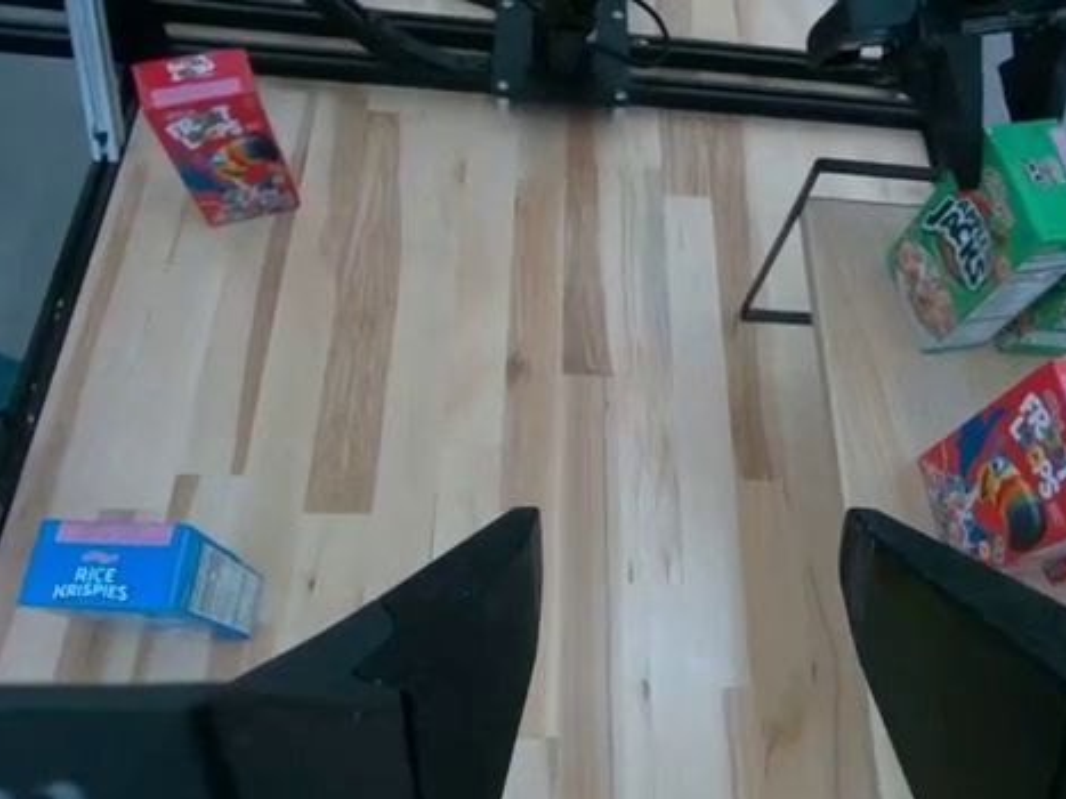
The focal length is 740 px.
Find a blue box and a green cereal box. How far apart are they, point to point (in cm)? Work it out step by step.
Blue box: at (149, 571), depth ≈ 36.6 cm
Green cereal box: at (996, 238), depth ≈ 37.8 cm
Offset across the image ≈ 46.2 cm
Depth offset = 37.8 − 36.6 = 1.2 cm
Total distance = √(offset across the image² + depth offset²) = √(46.2² + 1.2²) = 46.2 cm
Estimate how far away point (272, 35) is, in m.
0.66
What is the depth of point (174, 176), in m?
0.60
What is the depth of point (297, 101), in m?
0.65
